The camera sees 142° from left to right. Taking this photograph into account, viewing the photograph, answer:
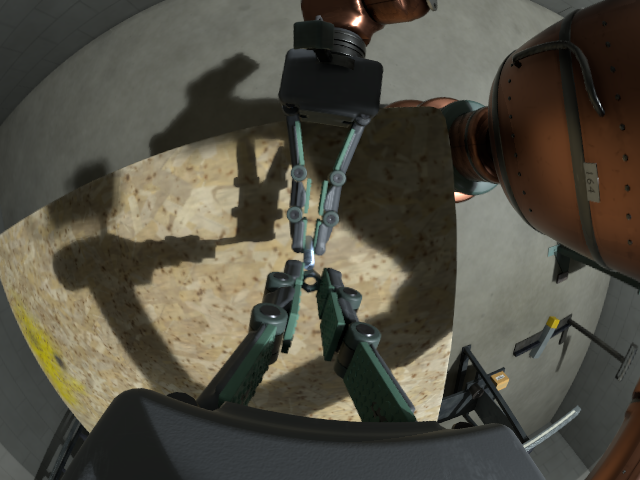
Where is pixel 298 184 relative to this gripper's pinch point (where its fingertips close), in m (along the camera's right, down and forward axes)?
(-0.014, -0.087, 0.075)

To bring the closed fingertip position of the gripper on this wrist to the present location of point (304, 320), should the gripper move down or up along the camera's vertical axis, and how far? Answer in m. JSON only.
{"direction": "down", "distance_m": 0.091}

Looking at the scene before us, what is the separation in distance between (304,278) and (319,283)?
1.1cm

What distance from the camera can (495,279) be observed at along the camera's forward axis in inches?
55.88

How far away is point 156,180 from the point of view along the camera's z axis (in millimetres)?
323

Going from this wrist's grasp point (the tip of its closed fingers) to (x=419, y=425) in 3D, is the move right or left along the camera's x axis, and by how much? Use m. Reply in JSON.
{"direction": "right", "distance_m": 0.030}

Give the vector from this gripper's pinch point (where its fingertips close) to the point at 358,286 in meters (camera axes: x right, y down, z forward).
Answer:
(0.064, 0.035, 0.211)

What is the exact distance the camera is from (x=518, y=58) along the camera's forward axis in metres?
0.22

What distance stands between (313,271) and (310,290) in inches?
0.55

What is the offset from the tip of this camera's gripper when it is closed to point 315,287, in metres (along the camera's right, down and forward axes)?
(0.003, 0.000, 0.013)

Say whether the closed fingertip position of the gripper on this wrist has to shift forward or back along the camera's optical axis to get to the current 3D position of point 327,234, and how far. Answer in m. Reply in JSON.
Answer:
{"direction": "forward", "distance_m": 0.088}

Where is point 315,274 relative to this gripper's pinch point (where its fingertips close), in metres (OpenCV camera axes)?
(0.003, -0.010, 0.011)

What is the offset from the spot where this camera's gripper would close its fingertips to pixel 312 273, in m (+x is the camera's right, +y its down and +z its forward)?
(0.001, -0.011, 0.010)

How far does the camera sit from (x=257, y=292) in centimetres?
37.3

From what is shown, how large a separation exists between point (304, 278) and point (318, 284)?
0.01 meters

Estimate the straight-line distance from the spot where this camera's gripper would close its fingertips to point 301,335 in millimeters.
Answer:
258

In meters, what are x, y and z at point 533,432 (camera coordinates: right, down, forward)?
(3.342, 3.013, 2.224)

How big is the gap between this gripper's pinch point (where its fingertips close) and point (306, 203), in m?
0.10

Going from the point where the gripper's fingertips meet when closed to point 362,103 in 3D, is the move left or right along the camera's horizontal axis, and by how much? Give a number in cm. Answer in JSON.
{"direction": "right", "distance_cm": 4.5}

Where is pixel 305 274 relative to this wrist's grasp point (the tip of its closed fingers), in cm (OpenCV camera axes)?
(-0.4, -1.0, 1.1)
